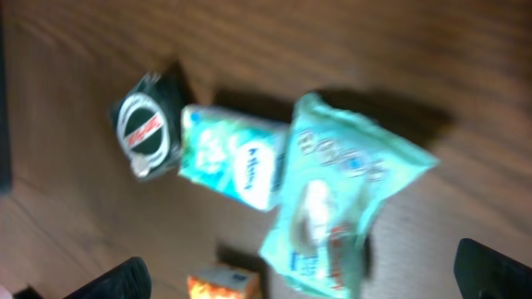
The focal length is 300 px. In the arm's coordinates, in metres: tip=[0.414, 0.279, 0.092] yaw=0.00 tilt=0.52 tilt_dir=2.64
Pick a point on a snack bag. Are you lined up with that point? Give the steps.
Snack bag: pixel (224, 287)
Going straight down, the gripper lands at: (354, 208)
Gap right in the picture ≈ -0.093 m
Gap up in the picture ≈ -0.075 m
Picture right, in the arm's axes = (cos(yaw), sin(yaw)) = (cos(0.00), sin(0.00)) = (1.000, 0.000)
Picture up, in the arm's axes = (-sin(yaw), cos(yaw)) = (0.000, 1.000)
Move = gap right × picture right + gap up × picture up = -0.093 × (1.000, 0.000) + (-0.075) × (0.000, 1.000) = (-0.093, -0.075) m
Goal = tip + move = (0.414, 0.279) + (-0.093, -0.075) = (0.321, 0.204) m
Distance to move = √((-0.093)² + (-0.075)²) = 0.119 m
Lined up (within 0.02 m)? 0.119 ≥ 0.02, so no
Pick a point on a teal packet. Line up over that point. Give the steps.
Teal packet: pixel (352, 162)
Going straight down, the gripper lands at: (354, 208)
Gap right in the picture ≈ -0.001 m
Gap up in the picture ≈ 0.026 m
Picture right, in the arm's axes = (cos(yaw), sin(yaw)) = (cos(0.00), sin(0.00)) = (1.000, 0.000)
Picture up, in the arm's axes = (-sin(yaw), cos(yaw)) = (0.000, 1.000)
Move = gap right × picture right + gap up × picture up = -0.001 × (1.000, 0.000) + 0.026 × (0.000, 1.000) = (-0.001, 0.026) m
Goal = tip + move = (0.414, 0.279) + (-0.001, 0.026) = (0.413, 0.305) m
Distance to move = √((-0.001)² + 0.026²) = 0.026 m
Lined up already (within 0.02 m)? 0.026 ≥ 0.02, so no
